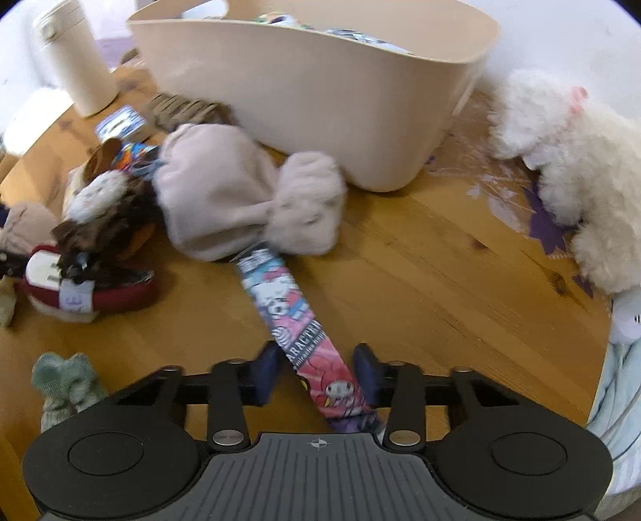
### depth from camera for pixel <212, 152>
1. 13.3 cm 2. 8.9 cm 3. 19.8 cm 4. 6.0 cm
1

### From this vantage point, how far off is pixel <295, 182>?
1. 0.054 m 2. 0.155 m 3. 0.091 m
2

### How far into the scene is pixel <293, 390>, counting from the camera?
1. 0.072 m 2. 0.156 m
2

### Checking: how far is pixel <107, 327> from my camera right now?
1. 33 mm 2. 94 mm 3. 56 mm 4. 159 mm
4

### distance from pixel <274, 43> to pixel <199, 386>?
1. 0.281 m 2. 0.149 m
2

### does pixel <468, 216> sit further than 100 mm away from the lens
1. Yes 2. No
1

